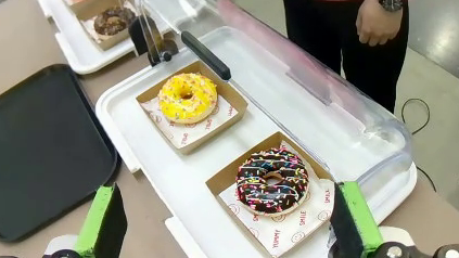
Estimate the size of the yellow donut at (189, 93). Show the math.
Actual size ≈ 9.1 cm
Opposite edges: (158, 98), (216, 98)
Apparent size = 216 - 158 = 58 px
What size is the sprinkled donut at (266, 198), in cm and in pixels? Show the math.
Actual size ≈ 9.4 cm
Opposite edges: (237, 192), (307, 172)
Apparent size = √((307 - 237)² + (192 - 172)²) = 73 px
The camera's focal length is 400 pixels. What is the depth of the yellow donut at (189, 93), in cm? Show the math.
Depth = focal length × actual size / apparent size = 400 × 9.1 / 58 = 62.8 cm
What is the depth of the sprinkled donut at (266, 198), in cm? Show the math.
Depth = focal length × actual size / apparent size = 400 × 9.4 / 73 = 51.5 cm
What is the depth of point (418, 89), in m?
1.683
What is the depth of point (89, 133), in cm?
65.8
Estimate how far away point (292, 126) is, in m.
0.563
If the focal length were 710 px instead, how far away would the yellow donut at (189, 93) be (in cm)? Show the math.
Depth = focal length × actual size / apparent size = 710 × 9.1 / 58 = 111.4 cm
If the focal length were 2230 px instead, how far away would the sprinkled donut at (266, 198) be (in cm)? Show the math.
Depth = focal length × actual size / apparent size = 2230 × 9.4 / 73 = 287.2 cm
